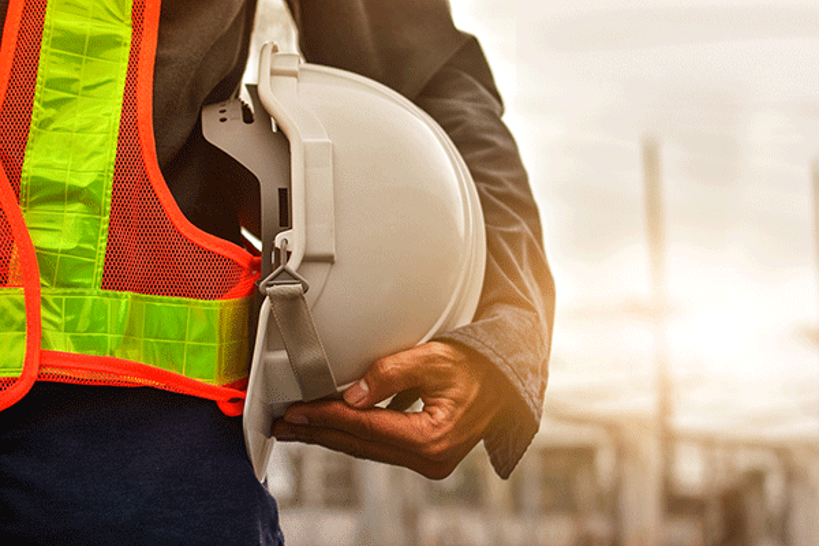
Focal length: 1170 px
<question>Measure how far the white hard hat at (346, 228) and the hard hat chin strap at (298, 329) are from each other. (Unit: millimetres)</question>
<answer>78</answer>
<question>How far into the scene is the hard hat chin strap at (298, 329), counting from the camera? (Unit: millimetres)</question>
<answer>742</answer>
<question>Before I go further, how long is the white hard hat at (346, 228)? (Unit: millimetres)</question>
<answer>273</answer>
<question>Tell me how wide the hard hat chin strap at (298, 329) is. (Unit: millimetres)</question>
<answer>23</answer>
<question>How far away from the viewer does the white hard hat at (346, 228) sit? (Unit: millimetres)</question>
<answer>774</answer>
